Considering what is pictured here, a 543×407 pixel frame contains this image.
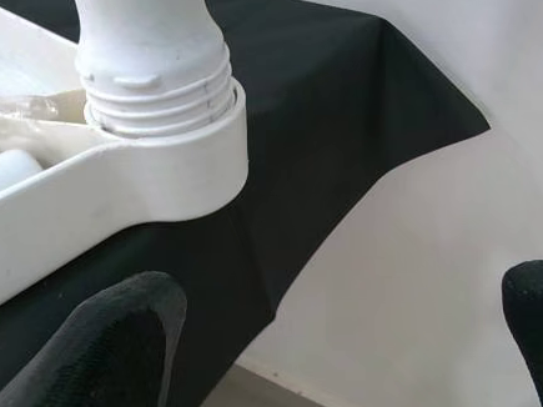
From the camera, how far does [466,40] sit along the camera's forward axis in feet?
1.286

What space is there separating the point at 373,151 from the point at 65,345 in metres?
0.378

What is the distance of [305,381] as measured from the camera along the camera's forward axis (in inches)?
34.35

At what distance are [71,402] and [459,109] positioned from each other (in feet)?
1.333

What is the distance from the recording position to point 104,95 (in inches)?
7.65

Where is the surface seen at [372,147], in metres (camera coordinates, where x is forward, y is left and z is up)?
(0.424, -0.085, 0.046)

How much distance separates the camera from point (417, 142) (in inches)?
17.31

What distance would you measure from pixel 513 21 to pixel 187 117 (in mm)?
287

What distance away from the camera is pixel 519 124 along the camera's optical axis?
405 mm

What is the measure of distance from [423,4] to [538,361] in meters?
0.369

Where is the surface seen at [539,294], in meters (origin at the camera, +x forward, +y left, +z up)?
(0.086, -0.047, -0.016)

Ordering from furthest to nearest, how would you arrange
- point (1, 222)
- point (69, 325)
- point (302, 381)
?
point (302, 381) → point (1, 222) → point (69, 325)

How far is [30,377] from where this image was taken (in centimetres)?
6.7

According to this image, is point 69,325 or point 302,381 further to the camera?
point 302,381

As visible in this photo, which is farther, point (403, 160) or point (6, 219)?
point (403, 160)

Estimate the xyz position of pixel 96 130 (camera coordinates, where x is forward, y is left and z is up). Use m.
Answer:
(0.203, 0.066, 0.028)

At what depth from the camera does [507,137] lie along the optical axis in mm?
418

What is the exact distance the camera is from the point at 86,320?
0.254 ft

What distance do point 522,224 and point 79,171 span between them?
0.404 meters

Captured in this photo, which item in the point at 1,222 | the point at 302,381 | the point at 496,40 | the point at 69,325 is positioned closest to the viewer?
the point at 69,325

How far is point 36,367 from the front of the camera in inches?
2.71

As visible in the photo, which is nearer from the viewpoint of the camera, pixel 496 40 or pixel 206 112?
pixel 206 112

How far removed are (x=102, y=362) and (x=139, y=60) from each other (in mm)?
140
